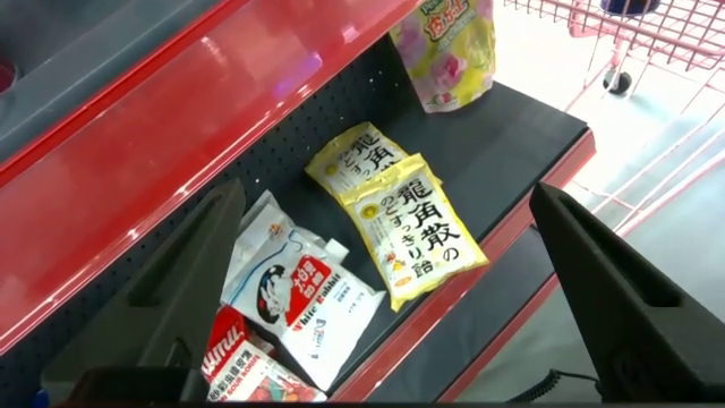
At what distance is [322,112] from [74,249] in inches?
19.37

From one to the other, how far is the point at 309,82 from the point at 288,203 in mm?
475

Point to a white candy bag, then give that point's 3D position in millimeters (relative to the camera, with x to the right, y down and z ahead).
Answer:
(306, 300), at (-71, 114, 474)

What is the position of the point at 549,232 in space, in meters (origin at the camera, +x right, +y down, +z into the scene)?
(0.058, 0.007, 0.115)

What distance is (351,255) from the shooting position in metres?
0.52

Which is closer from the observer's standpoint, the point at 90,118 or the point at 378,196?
the point at 90,118

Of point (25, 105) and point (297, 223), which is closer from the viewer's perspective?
point (25, 105)

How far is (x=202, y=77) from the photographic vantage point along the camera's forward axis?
121 mm

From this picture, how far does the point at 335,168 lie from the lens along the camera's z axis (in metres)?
0.59

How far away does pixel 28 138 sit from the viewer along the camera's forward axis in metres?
0.11

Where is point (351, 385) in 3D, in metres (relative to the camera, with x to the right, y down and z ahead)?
(-0.013, 0.212, 0.452)

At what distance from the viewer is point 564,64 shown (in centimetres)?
114.0

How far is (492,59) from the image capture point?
583 mm

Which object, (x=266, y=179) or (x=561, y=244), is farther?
(x=266, y=179)

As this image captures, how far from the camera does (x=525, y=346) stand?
85.0 cm

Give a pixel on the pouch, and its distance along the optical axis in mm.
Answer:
(454,51), 545 mm

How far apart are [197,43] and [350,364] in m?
0.42

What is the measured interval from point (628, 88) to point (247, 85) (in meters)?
1.31

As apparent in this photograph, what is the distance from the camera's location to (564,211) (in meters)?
0.11
